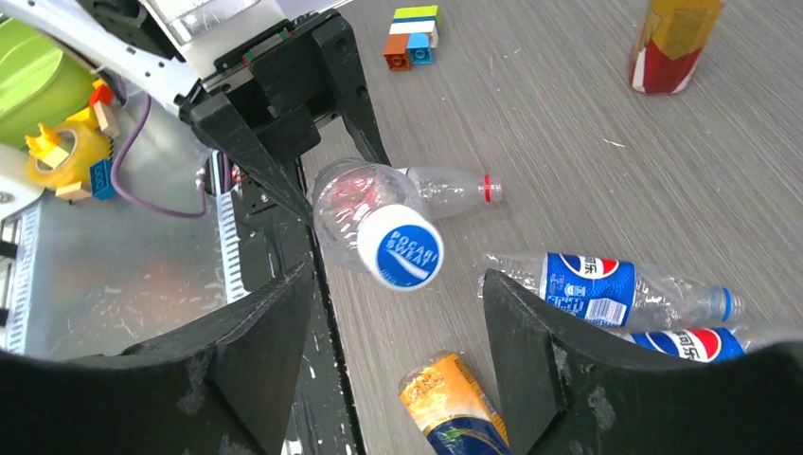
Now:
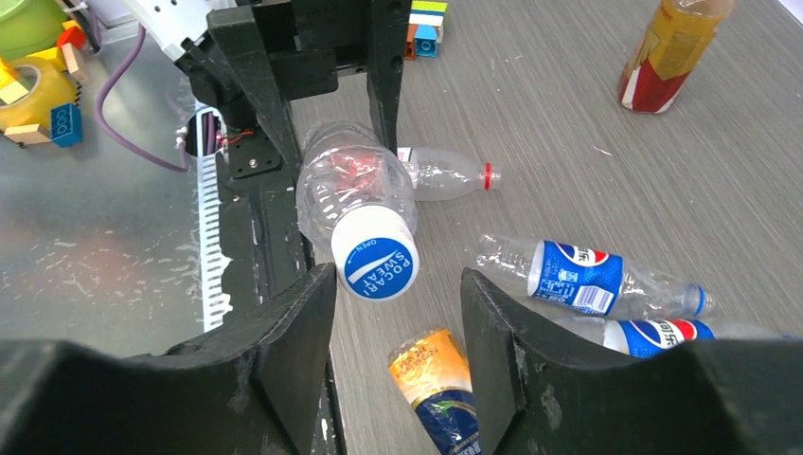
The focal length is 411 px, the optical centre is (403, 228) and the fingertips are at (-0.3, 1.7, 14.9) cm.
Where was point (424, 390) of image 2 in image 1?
[433, 418]
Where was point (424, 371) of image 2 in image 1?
[432, 399]
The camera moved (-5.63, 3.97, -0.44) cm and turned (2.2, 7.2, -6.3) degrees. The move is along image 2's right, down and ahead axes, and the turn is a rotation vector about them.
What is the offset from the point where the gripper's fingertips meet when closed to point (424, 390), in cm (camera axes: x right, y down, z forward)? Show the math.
In image 1: (433, 418)
Lens distortion: small
Without the rotation = (433, 418) rotated by (-2.2, -7.2, 6.3) degrees = (359, 437)
Shift in x = 359 − 424 = -65 px
Pixels from centre = 359 − 403 = -44 px
Depth = (focal length × move right − pixels from centre × move ahead) / shift = (411 × (-5.63) − (-44) × (-0.44)) / (-65) = (-2313.93 − 19.36) / (-65) = -2333.29 / (-65) = 35.9 cm
Right of the camera = (x − centre x) × depth / focal length = (424 − 403) × 35.9 / 411 = 1.8 cm
Down from the camera = (y − centre y) × depth / focal length = (390 − 228) × 35.9 / 411 = 14.2 cm
Offset = (right, down, depth) − fingertips = (1.8, 14.2, 35.9) − (-0.3, 1.7, 14.9) = (2.1, 12.5, 21.0) cm
Is that point where the fingertips would close? no
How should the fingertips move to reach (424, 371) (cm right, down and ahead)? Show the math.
In image 1: (432, 399)
Lens distortion: small
Without the rotation = (432, 399) rotated by (-2.2, -7.2, 6.3) degrees = (360, 418)
Shift in x = 360 − 424 = -64 px
Pixels from centre = 360 − 403 = -43 px
Depth = (focal length × move right − pixels from centre × move ahead) / shift = (411 × (-5.63) − (-43) × (-0.44)) / (-64) = (-2313.93 − 18.92) / (-64) = -2332.85 / (-64) = 36.5 cm
Right of the camera = (x − centre x) × depth / focal length = (424 − 403) × 36.5 / 411 = 1.9 cm
Down from the camera = (y − centre y) × depth / focal length = (371 − 228) × 36.5 / 411 = 12.7 cm
Offset = (right, down, depth) − fingertips = (1.9, 12.7, 36.5) − (-0.3, 1.7, 14.9) = (2.2, 11.0, 21.6) cm
Is that point where the fingertips would close? no
